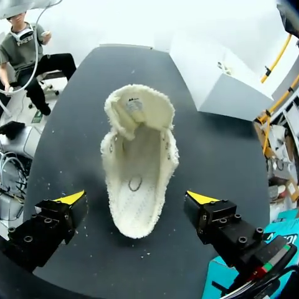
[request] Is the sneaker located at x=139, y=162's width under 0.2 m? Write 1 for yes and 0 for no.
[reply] 1
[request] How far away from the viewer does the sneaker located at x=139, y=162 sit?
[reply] Looking through the camera, the sneaker located at x=139, y=162 is about 0.243 m away.
